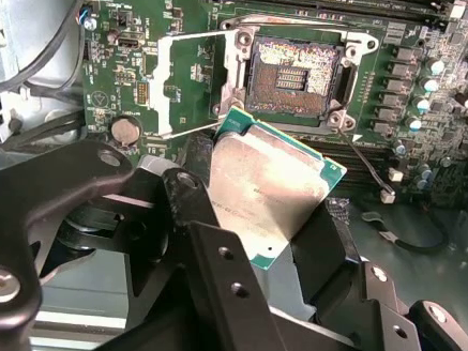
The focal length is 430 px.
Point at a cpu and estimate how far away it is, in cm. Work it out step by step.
Location: (266, 186)
Edges: (214, 146), (305, 220)
Size in the image = √((305 - 214)² + (220 - 146)²) = 117 px
True size ≈ 4.0 cm
Depth = focal length × true size / size in the image = 430 × 4.0 / 117 = 14.7 cm
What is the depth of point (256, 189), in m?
0.144
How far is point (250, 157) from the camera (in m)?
0.138
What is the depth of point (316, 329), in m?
0.092
